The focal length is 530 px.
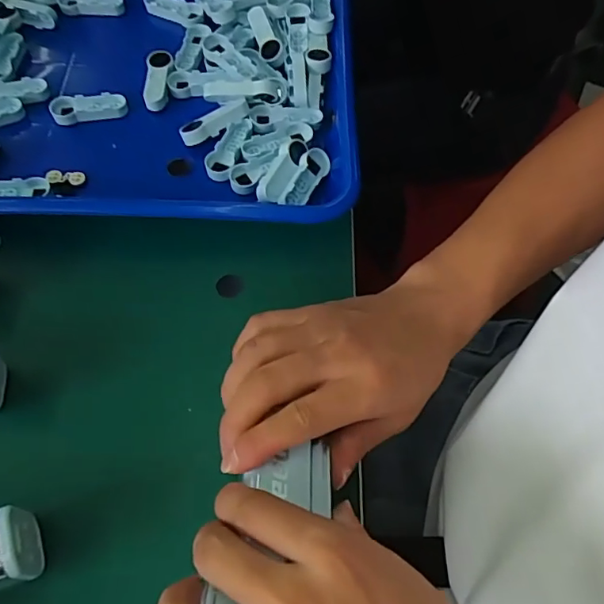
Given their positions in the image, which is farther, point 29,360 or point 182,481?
point 29,360

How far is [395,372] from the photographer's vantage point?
0.25 m

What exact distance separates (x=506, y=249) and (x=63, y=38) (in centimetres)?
36.6

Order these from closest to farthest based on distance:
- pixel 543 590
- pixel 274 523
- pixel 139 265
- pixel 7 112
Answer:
1. pixel 274 523
2. pixel 543 590
3. pixel 139 265
4. pixel 7 112

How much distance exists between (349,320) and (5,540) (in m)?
0.18

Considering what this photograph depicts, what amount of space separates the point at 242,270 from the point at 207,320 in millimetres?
39

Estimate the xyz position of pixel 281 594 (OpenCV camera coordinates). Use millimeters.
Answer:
(-7, 97, 174)

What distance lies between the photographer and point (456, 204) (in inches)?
30.32

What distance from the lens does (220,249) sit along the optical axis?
0.34 m

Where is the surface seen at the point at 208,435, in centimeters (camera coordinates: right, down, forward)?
(-4.9, 7.1, 27.7)

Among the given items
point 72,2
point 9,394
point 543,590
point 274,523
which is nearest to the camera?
point 274,523

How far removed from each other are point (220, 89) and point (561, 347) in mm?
263

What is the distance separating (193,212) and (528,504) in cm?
23.2

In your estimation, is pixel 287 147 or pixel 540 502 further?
pixel 287 147

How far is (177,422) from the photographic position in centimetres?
27.9

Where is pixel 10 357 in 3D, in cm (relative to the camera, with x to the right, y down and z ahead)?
(-16.2, 3.1, 29.2)

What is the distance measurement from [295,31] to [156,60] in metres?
0.10

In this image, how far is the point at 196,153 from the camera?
352 millimetres

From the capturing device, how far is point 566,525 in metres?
0.23

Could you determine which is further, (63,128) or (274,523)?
(63,128)

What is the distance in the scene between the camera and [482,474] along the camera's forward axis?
10.56 inches

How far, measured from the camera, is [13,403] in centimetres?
27.9

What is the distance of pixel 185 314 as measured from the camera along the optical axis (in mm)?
308
